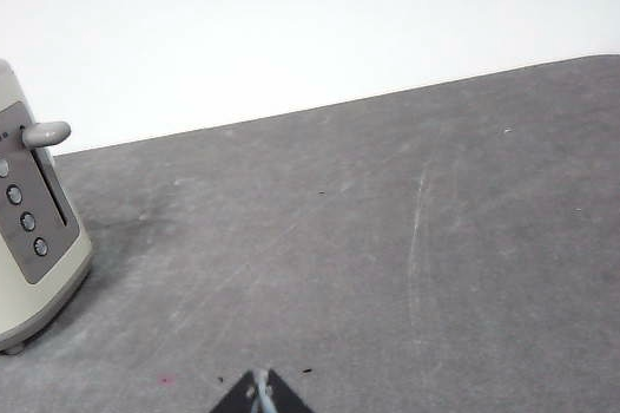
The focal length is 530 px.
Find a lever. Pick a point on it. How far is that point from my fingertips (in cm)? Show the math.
Where the fingertips would meet: at (264, 409), depth ≈ 12.3 cm
Lever: at (46, 132), depth ≈ 36.3 cm
Ahead = object depth − fingertip depth = 36.3 − 12.3 = 24.0 cm
Right of the fingertips ≈ -14.6 cm
Down from the fingertips ≈ -13.1 cm
Distance = √(ahead² + right² + down²) = √(24.0² + (-14.6)² + (-13.1)²) = 31.0 cm
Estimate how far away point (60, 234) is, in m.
0.404
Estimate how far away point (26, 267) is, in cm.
36.7
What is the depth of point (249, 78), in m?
0.709
